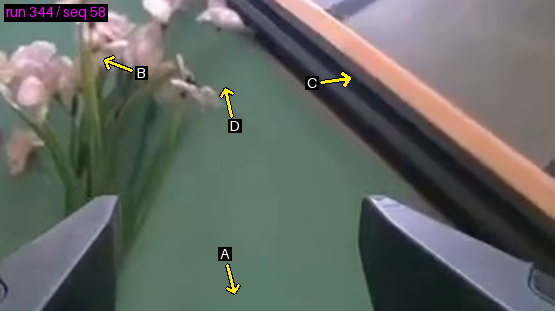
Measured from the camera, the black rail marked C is 0.30 m away.
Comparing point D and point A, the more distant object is point D.
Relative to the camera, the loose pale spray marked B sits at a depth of 0.30 m.
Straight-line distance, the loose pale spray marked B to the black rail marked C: 0.13 m.
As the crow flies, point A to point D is 0.12 m.
